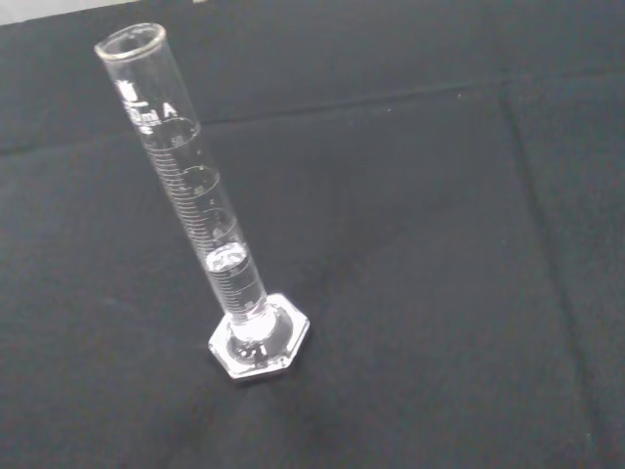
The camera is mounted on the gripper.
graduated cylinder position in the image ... <200, 215>
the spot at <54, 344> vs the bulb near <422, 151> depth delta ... Bulb not visible.
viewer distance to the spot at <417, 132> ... 49.1 cm.
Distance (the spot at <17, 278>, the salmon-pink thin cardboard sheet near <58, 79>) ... Not in the image.
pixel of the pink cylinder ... No pink cylinder visible.
